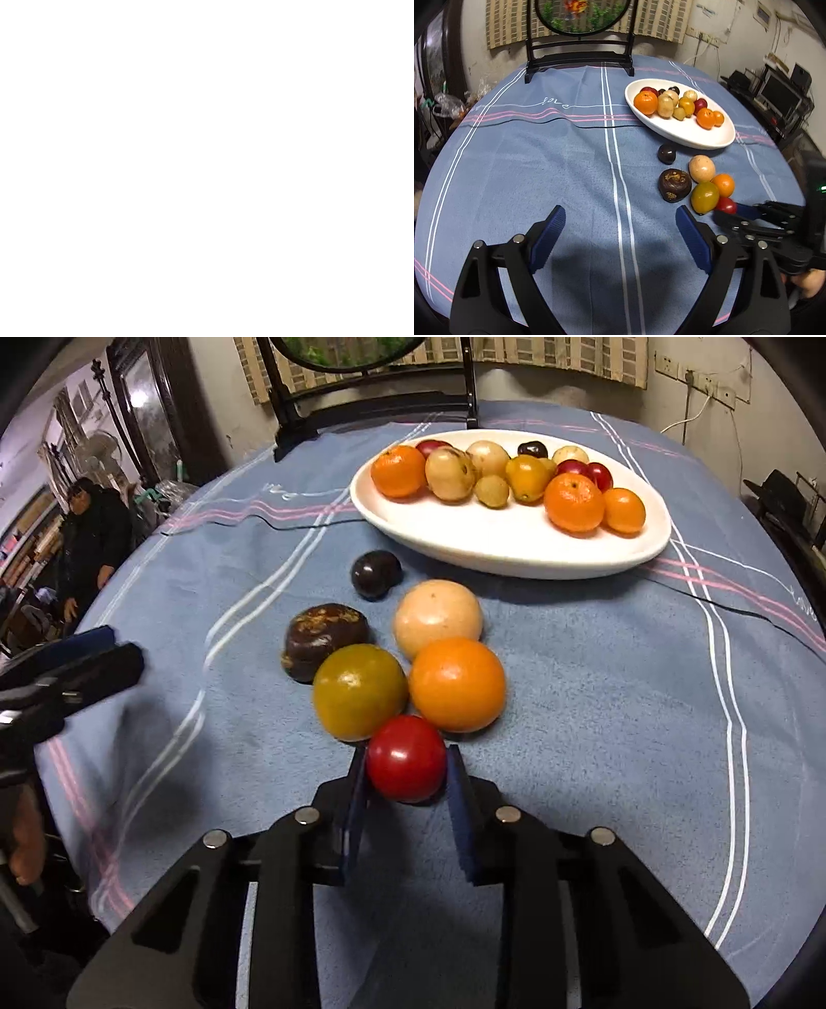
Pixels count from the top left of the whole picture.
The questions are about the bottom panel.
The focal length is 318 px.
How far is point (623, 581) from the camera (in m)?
0.162
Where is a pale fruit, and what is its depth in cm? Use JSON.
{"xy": [439, 619], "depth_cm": 13.8}
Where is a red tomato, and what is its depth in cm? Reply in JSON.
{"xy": [406, 759], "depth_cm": 10.6}
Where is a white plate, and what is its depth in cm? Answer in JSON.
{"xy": [506, 543], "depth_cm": 19.4}
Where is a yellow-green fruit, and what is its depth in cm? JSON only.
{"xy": [358, 691], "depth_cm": 12.0}
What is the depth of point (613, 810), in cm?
10.2
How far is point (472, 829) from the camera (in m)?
0.075
